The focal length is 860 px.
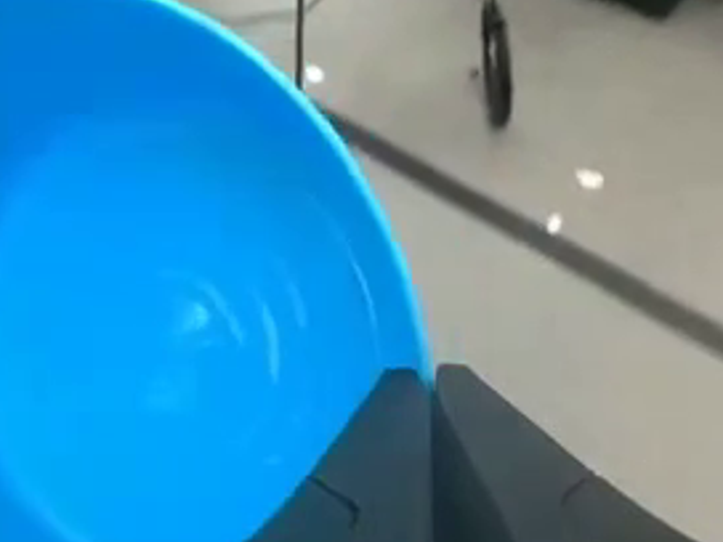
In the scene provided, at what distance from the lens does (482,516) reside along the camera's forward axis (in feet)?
0.25

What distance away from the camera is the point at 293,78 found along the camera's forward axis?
2.10 m

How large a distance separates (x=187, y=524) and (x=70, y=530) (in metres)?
0.02

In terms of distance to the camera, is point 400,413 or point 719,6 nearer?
point 400,413

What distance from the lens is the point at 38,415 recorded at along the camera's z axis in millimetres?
169

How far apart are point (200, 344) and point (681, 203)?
1.88 m

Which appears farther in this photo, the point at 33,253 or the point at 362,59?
the point at 362,59

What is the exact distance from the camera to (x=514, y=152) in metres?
1.97

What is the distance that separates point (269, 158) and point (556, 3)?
7.753 feet

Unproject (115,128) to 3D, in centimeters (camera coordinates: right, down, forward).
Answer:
(-4.6, -2.6, 15.8)

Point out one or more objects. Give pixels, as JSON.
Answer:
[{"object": "blue bowl", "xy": [354, 391]}]

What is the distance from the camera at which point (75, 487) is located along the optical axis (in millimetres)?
168

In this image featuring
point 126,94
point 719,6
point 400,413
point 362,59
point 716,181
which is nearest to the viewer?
point 400,413

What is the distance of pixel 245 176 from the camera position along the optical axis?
157 millimetres

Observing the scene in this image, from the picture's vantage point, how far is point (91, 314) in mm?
169

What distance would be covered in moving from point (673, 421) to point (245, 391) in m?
1.51

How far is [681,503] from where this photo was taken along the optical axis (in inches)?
56.90

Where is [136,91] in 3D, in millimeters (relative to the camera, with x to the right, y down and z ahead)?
(-40, -32, 151)
